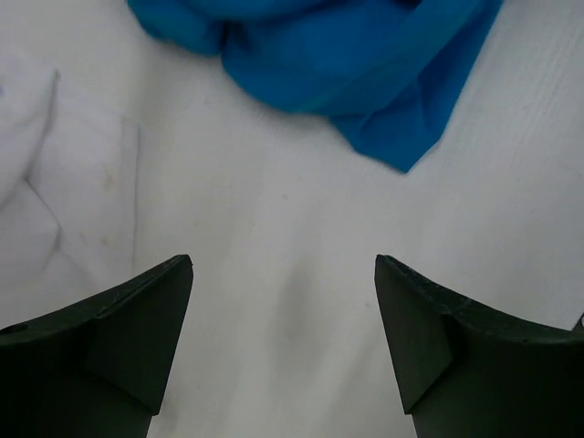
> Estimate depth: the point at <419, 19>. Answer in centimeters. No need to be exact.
Roughly 15cm.
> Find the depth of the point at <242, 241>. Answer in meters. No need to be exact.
Roughly 0.26m.
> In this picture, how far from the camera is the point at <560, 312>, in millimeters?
Roughly 213mm.
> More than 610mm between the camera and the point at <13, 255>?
No.
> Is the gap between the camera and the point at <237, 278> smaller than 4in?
No.
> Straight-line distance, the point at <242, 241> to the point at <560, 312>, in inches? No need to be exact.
Roughly 8in.
